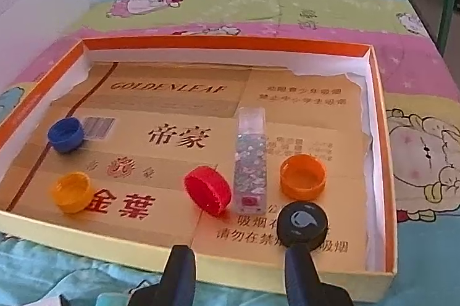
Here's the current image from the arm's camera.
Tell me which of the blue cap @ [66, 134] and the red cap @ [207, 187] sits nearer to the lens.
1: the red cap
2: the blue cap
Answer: 1: the red cap
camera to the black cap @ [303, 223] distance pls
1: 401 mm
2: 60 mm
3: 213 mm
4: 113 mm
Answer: 3: 213 mm
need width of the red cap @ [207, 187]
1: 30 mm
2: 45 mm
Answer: 1: 30 mm
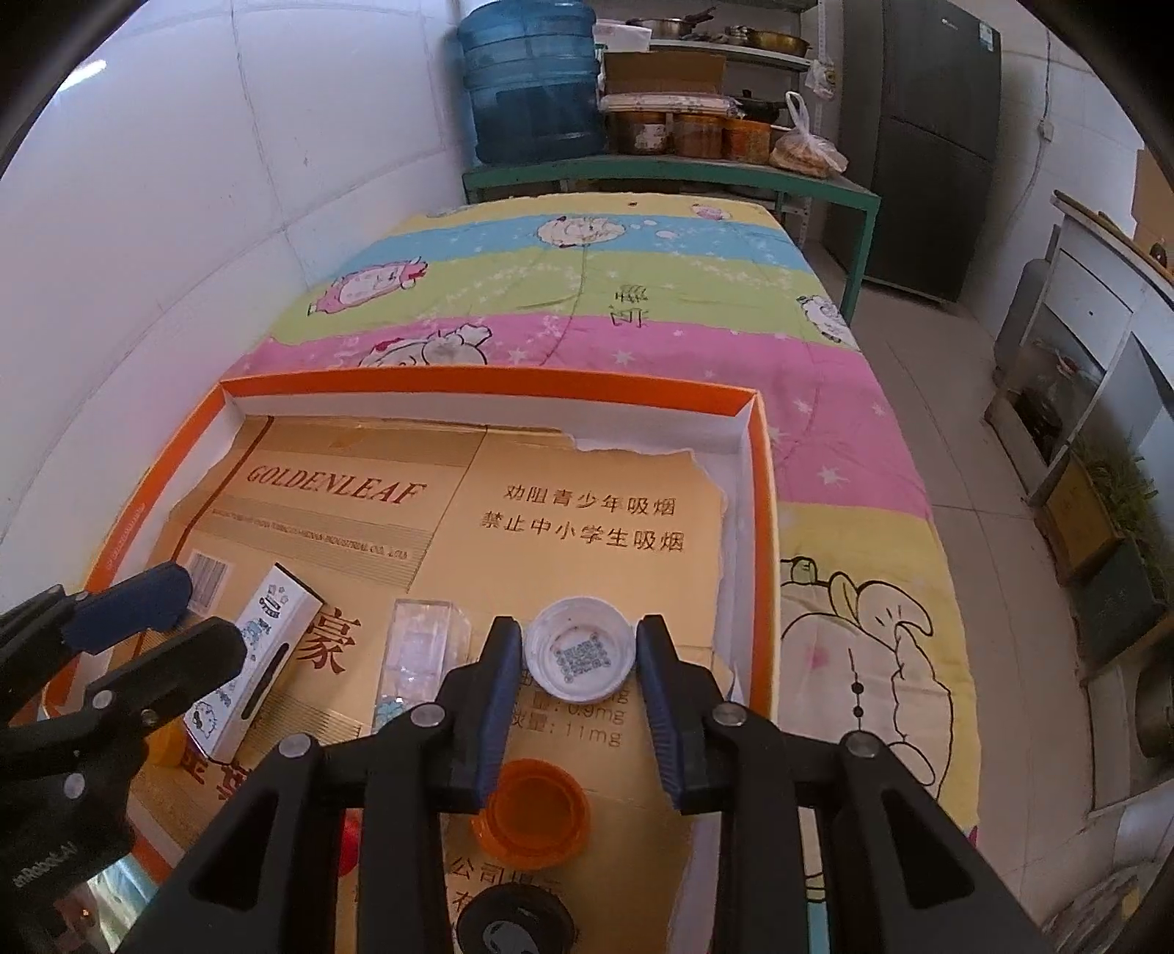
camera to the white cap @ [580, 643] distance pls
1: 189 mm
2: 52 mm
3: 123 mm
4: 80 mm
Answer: 3: 123 mm
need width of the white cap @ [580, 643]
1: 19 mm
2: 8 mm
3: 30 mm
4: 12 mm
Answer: 3: 30 mm
